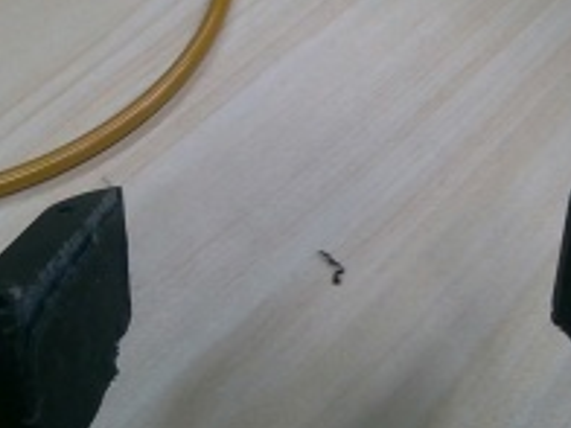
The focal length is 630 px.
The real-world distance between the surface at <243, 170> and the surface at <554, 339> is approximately 7.8cm.
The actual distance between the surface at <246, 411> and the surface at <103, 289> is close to 5.0cm.
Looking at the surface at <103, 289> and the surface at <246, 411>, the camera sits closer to the surface at <103, 289>.
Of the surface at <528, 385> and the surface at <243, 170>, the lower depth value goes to the surface at <528, 385>.
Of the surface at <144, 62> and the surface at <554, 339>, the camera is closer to the surface at <554, 339>.
